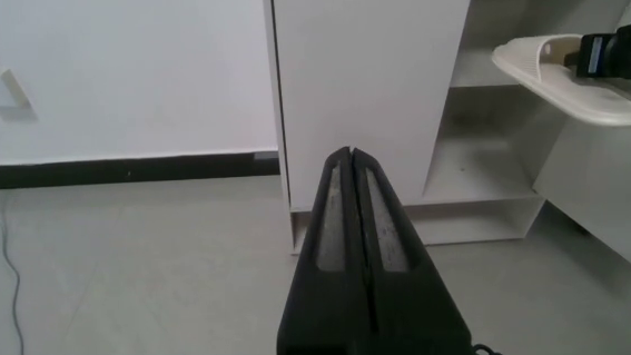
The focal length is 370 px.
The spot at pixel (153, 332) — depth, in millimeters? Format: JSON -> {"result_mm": 550}
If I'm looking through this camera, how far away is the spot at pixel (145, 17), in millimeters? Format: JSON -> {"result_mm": 571}
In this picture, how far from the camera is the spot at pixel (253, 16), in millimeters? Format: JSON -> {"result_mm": 581}
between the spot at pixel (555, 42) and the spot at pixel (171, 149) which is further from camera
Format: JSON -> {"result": "spot at pixel (171, 149)"}
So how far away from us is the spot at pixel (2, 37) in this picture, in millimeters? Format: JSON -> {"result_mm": 573}
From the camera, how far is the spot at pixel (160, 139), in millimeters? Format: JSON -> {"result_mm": 709}
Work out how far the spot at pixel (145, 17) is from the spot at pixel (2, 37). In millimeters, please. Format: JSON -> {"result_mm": 229}
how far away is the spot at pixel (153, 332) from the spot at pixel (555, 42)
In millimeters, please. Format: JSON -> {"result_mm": 639}
